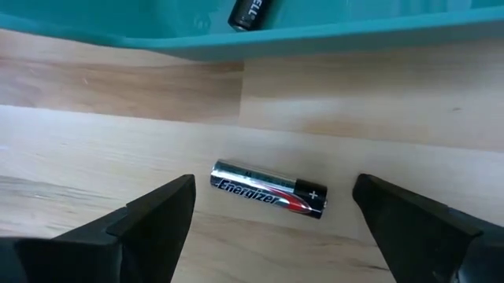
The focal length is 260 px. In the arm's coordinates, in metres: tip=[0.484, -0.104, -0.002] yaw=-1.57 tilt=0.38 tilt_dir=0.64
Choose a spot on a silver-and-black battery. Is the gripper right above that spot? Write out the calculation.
Silver-and-black battery: at (293, 193)
Where the gripper would land: (279, 186)
Gap right in the image ≈ 0.007 m
Gap up in the image ≈ -0.001 m
Image right, in the arm's axes = (cos(yaw), sin(yaw)) = (cos(-1.57), sin(-1.57)) = (0.001, -1.000)
Image up, in the arm's axes = (-sin(yaw), cos(yaw)) = (1.000, 0.001)
Move = gap right × image right + gap up × image up = 0.007 × (0.001, -1.000) + (-0.001) × (1.000, 0.001) = (-0.001, -0.007) m
Goal = tip + move = (0.484, -0.104) + (-0.001, -0.007) = (0.483, -0.111) m
Distance to move = √((-0.001)² + (-0.007)²) = 0.007 m
Lined up (within 0.02 m)? 0.007 < 0.02, so yes
